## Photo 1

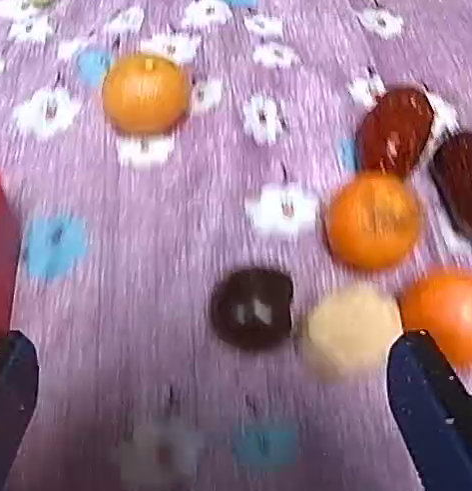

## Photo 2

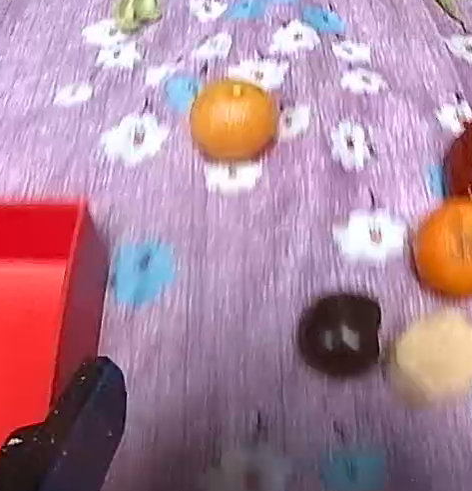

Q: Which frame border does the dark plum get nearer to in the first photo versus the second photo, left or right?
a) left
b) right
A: a)
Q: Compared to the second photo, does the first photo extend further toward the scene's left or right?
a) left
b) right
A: b)
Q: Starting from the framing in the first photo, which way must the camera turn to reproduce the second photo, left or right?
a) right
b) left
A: b)
